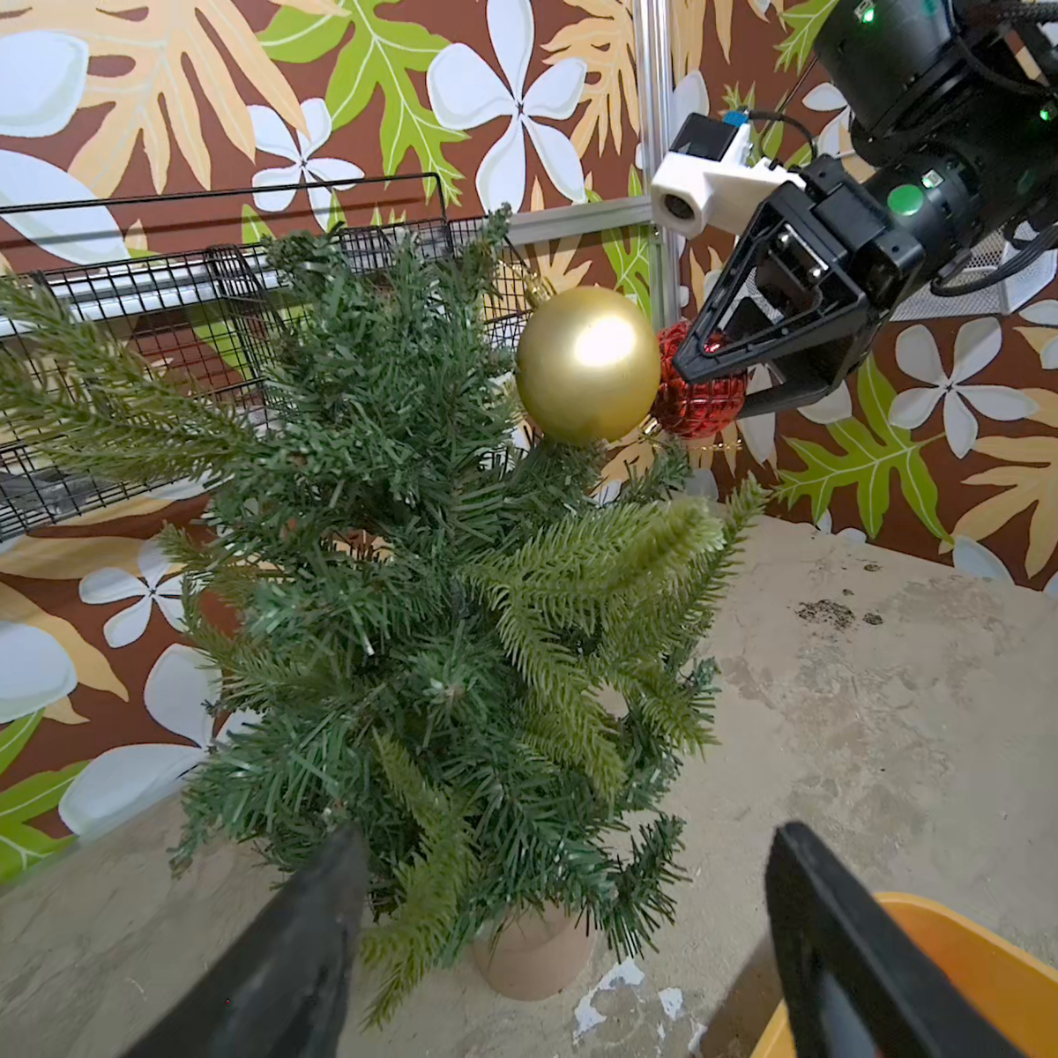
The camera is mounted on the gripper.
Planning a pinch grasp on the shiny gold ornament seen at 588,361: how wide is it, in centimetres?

Maybe 5.3 centimetres.

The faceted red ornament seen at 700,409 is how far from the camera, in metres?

The camera is 0.287 metres from the faceted red ornament seen at 700,409.

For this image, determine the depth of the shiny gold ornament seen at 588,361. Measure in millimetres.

Close to 214 millimetres.

